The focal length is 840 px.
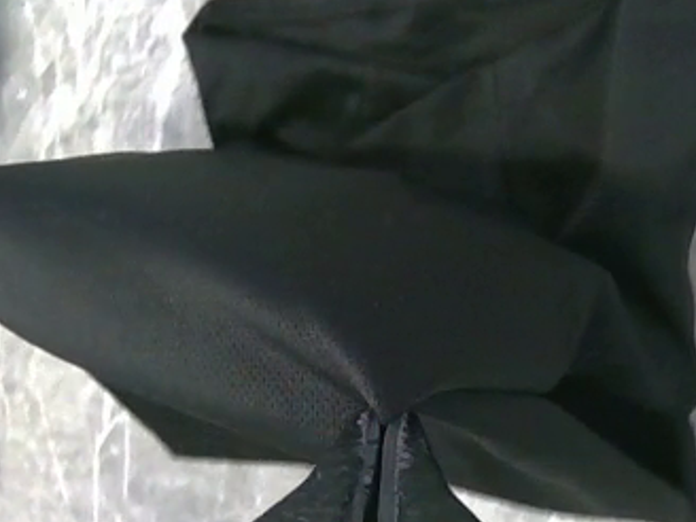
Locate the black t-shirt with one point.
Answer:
(421, 245)

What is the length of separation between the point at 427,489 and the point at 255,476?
34.5 cm

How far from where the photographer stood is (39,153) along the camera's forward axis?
50.3cm

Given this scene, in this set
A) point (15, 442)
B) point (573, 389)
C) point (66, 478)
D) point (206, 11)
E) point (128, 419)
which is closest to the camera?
point (573, 389)

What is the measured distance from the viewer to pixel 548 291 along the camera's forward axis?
22.6 cm

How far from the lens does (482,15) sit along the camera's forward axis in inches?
11.70

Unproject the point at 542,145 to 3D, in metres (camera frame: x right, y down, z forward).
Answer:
(0.067, -0.040, 0.286)

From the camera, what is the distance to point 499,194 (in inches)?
11.78

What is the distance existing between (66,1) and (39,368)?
23.1cm

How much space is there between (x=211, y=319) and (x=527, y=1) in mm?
177

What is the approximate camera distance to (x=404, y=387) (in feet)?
0.474

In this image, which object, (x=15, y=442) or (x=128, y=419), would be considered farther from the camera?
(x=15, y=442)

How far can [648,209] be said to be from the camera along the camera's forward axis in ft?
0.862

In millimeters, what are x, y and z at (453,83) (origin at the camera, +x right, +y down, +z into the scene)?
(38, -64, 305)

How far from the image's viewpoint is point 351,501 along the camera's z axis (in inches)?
3.83

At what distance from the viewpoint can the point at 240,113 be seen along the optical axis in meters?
0.371

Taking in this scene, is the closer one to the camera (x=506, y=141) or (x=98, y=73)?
(x=506, y=141)

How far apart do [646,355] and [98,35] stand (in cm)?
32.6
